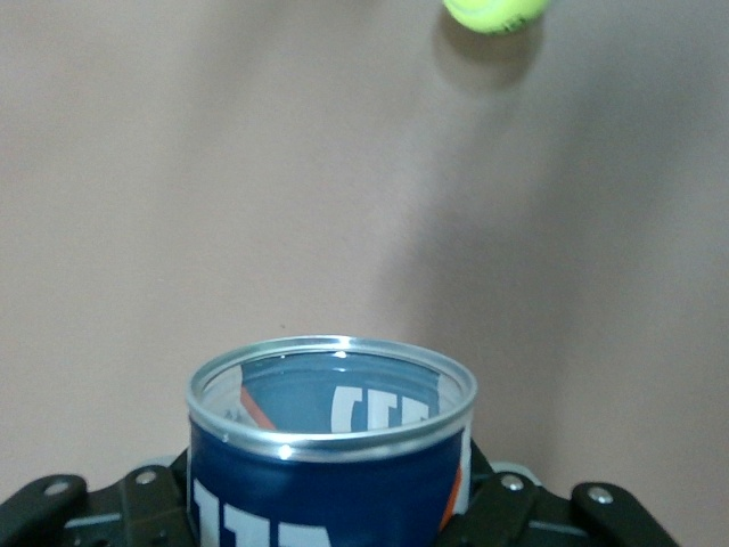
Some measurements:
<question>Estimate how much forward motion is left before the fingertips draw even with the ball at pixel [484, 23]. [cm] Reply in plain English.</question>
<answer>The forward offset of the ball at pixel [484, 23] from the gripper's fingertips along the approach axis is 10.2 cm.</answer>
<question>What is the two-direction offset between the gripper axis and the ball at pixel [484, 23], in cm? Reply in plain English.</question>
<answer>The sideways and vertical offset from the gripper's axis to the ball at pixel [484, 23] is 7.6 cm to the right and 19.9 cm up.</answer>
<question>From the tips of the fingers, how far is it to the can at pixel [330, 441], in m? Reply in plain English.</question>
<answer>The distance from the fingertips to the can at pixel [330, 441] is 0.087 m.</answer>
